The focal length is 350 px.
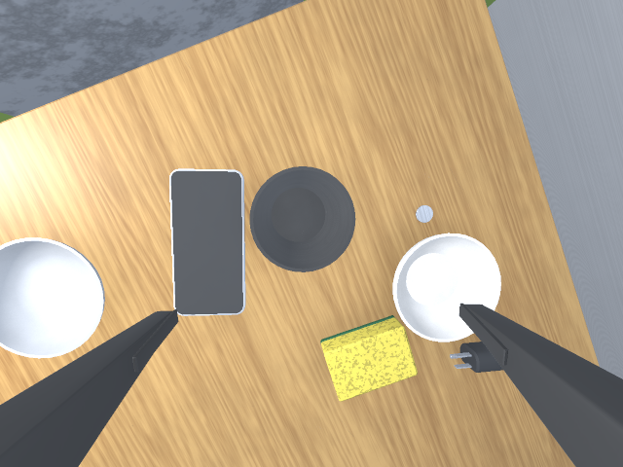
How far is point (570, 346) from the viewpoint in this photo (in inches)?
16.37

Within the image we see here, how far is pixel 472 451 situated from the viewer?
42.0 centimetres

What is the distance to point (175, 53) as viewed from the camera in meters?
0.339

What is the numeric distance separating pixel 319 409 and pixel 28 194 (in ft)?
1.238

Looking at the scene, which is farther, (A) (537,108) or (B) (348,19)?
(A) (537,108)

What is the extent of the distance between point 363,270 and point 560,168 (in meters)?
0.543

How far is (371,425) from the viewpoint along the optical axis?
0.404m

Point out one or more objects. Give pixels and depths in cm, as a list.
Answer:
- plug [476,358]: 36.8 cm
- bowl [444,285]: 38.8 cm
- cup [302,219]: 36.5 cm
- sponge [369,357]: 35.6 cm
- coin [424,213]: 37.8 cm
- phone [207,241]: 35.4 cm

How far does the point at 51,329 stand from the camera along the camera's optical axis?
349 mm

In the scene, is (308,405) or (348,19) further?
(308,405)

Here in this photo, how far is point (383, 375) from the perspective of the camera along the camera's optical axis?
1.180 ft

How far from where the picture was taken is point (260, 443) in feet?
1.291

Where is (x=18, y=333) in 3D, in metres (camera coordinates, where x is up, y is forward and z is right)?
(-0.097, 0.337, -0.283)

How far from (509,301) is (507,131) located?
19.1 cm

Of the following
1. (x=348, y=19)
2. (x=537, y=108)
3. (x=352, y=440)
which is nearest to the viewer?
(x=348, y=19)

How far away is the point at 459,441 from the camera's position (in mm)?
417

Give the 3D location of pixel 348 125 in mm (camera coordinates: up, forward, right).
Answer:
(112, 362, 40)

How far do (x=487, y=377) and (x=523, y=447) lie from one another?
0.347 ft
